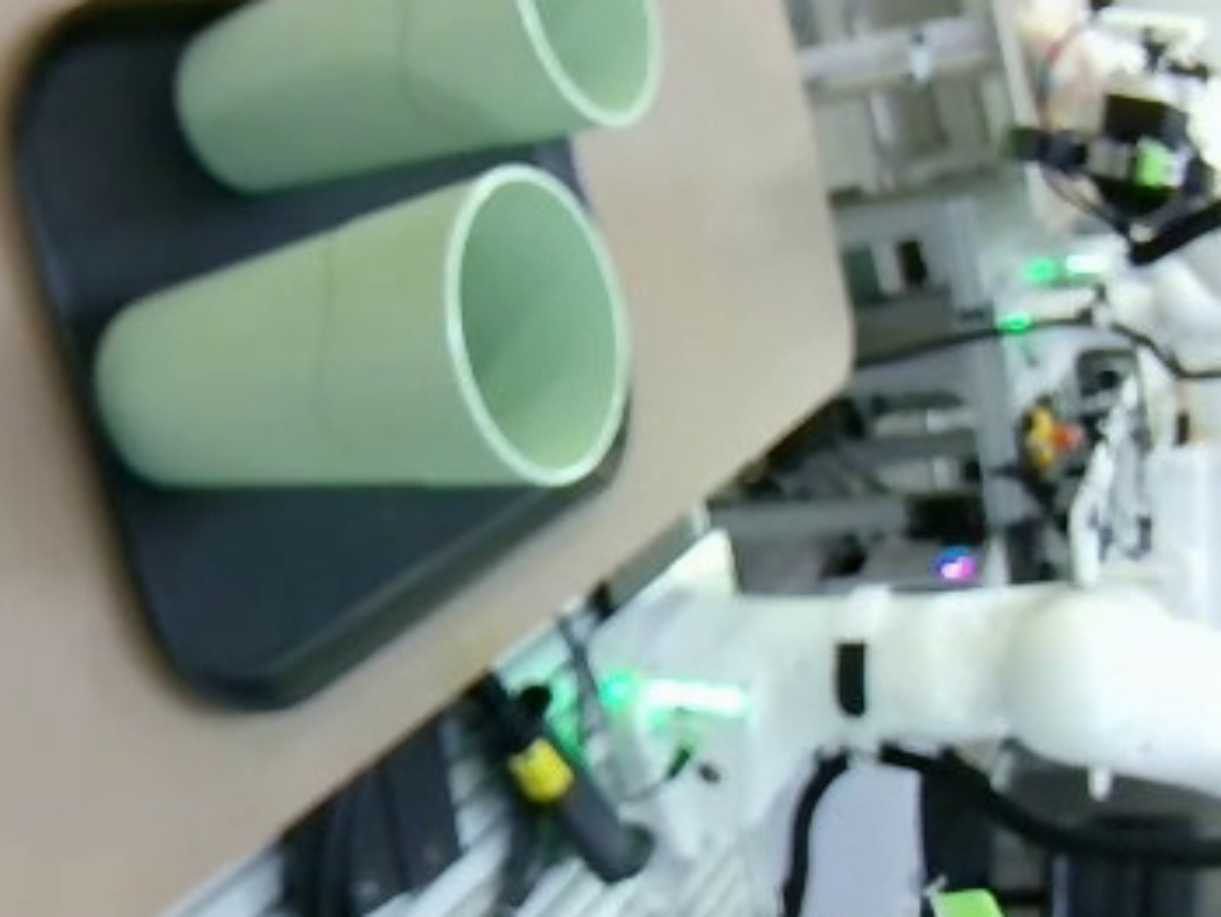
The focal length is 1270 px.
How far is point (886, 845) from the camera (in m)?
2.152
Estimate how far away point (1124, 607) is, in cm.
75.6
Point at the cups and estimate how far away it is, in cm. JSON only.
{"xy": [376, 348], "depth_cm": 32.2}
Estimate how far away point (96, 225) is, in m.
0.414
